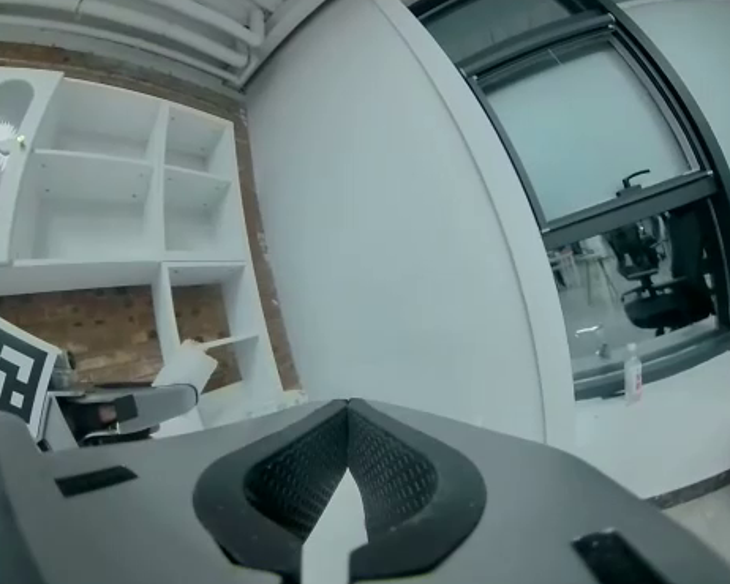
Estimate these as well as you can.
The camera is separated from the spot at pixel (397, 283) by 80.0 centimeters.
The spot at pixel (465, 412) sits 71.5 centimeters from the camera.
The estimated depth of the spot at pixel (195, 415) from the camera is 51.2 centimeters.
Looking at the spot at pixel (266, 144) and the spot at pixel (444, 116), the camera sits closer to the spot at pixel (444, 116).
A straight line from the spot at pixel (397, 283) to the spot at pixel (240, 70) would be 145.8 centimeters long.
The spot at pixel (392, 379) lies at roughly 84.6 centimeters from the camera.
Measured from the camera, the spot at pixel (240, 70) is 93.5 centimeters away.
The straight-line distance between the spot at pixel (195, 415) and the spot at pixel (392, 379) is 63.6 centimeters.
